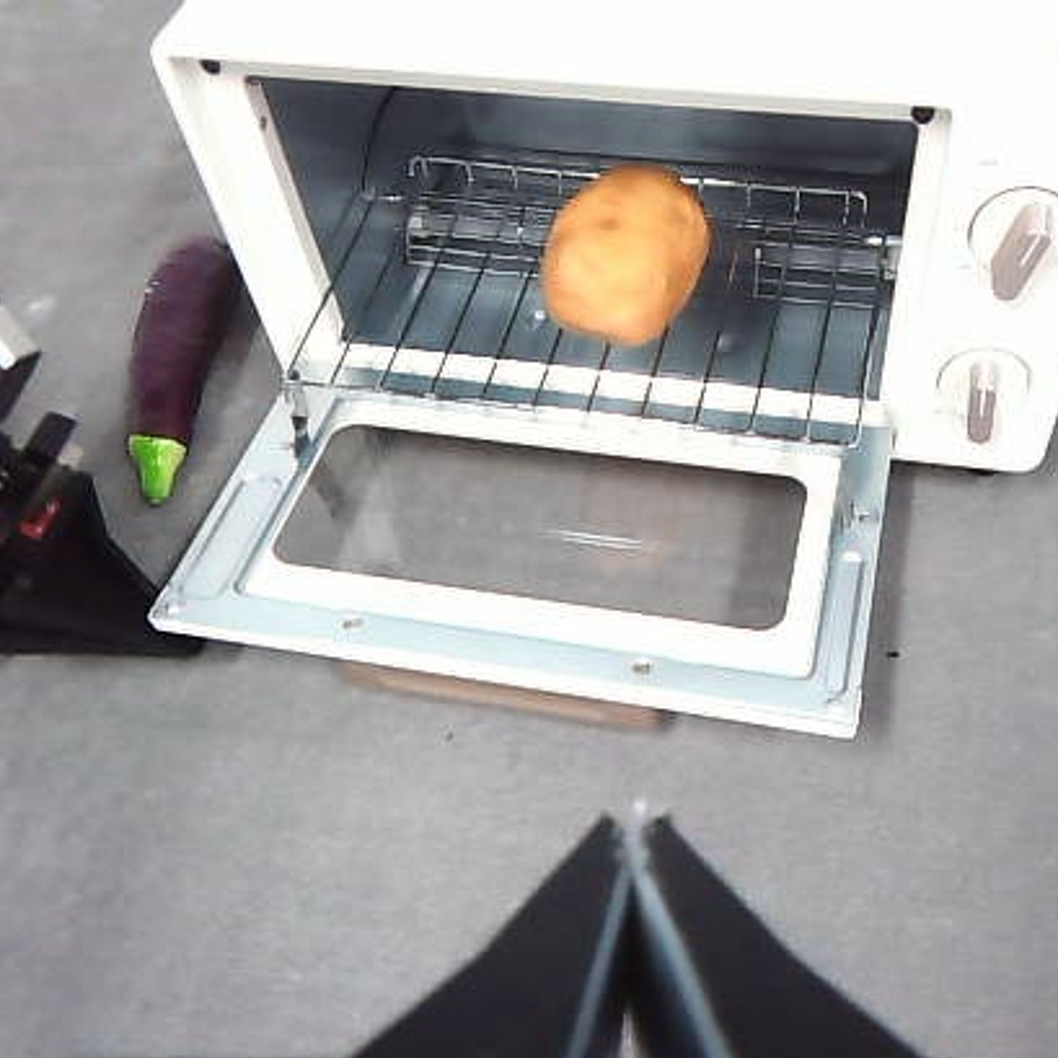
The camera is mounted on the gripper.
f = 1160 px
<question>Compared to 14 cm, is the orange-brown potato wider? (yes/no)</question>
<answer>no</answer>
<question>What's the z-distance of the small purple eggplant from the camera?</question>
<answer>~60.0 cm</answer>
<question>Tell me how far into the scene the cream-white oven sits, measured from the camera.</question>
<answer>~41.4 cm</answer>
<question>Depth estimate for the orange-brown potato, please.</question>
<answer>~46.4 cm</answer>
